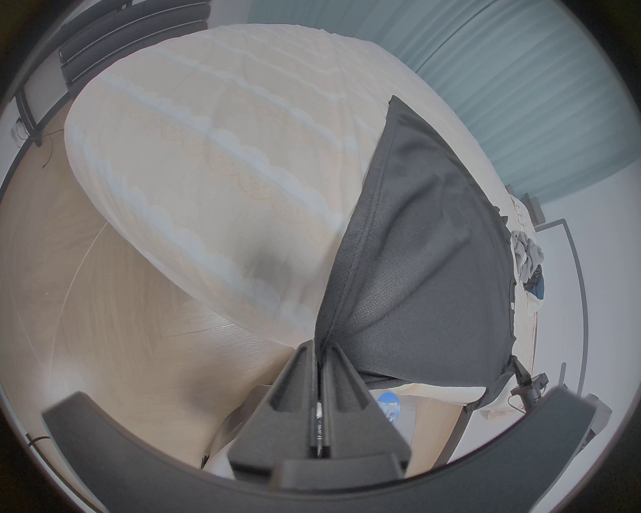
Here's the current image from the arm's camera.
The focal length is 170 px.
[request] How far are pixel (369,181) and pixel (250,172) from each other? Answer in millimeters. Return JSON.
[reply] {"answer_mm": 102}
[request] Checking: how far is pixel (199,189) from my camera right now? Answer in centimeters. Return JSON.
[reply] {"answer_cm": 9.8}
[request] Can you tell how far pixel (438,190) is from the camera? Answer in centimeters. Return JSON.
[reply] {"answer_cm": 19.7}
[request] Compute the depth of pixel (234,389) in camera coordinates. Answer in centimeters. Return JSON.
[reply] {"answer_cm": 40.7}
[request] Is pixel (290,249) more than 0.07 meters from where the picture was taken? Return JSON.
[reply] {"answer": true}
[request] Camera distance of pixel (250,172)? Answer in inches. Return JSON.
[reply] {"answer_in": 4.4}
